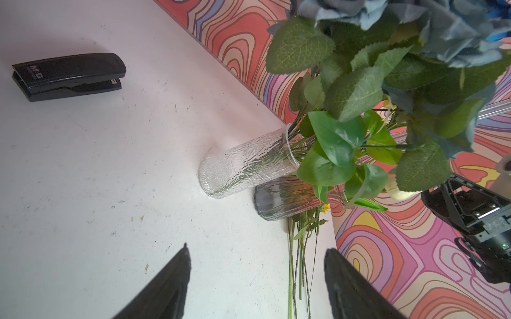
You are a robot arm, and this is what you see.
Compute the x-y correction (gripper frame, no approach) needed to point the gripper at the black stapler. Report lengths in cm. Answer: 21.6 left and 7.3 up
how far in front of the tool tip is the black stapler, along the approach
Report lengths in cm. Digits only. Answer: 16.6
